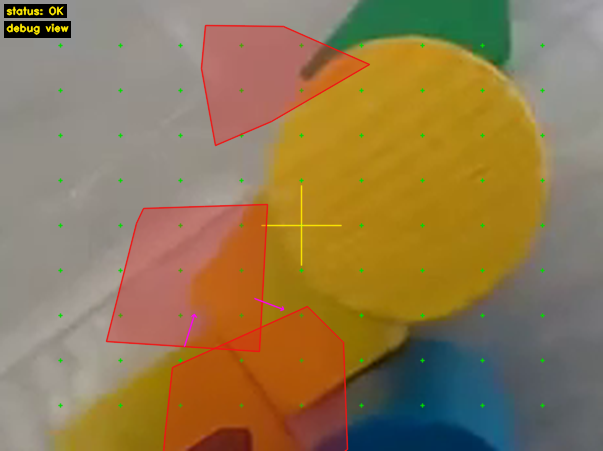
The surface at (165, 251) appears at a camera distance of sixteen centimetres.
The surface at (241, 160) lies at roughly sixteen centimetres from the camera.
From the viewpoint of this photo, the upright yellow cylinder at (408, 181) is ten centimetres away.
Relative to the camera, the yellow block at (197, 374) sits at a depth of fourteen centimetres.
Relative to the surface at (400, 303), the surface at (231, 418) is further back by four centimetres.
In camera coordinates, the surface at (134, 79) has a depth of sixteen centimetres.
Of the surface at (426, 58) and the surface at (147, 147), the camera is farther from the surface at (147, 147).
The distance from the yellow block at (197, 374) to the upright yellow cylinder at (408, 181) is six centimetres.
